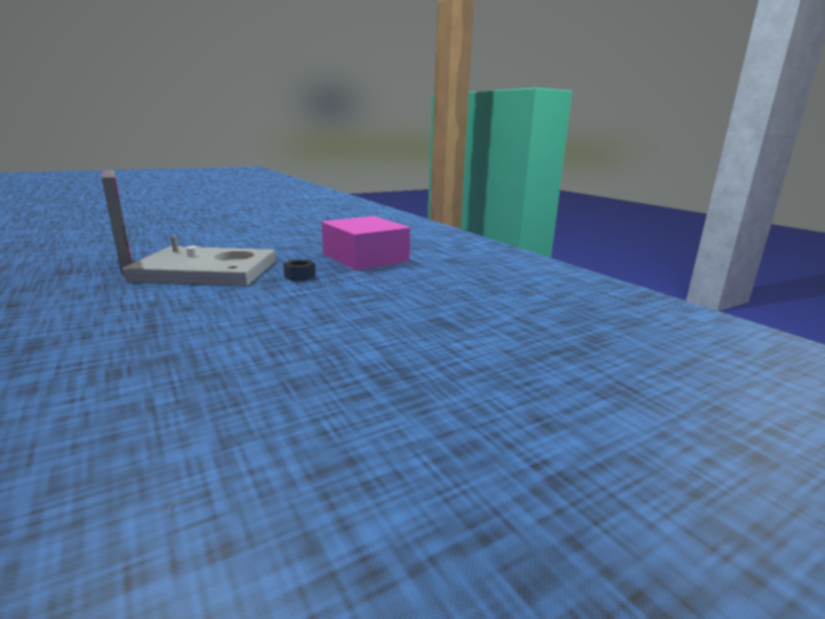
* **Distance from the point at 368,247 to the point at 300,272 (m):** 0.06 m
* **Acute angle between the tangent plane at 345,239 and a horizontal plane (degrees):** 89 degrees
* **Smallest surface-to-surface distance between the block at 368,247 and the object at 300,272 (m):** 0.03 m
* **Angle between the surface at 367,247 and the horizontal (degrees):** 90 degrees
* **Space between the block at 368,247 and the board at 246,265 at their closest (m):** 0.04 m
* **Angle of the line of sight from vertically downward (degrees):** 69 degrees
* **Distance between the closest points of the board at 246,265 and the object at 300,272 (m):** 0.02 m
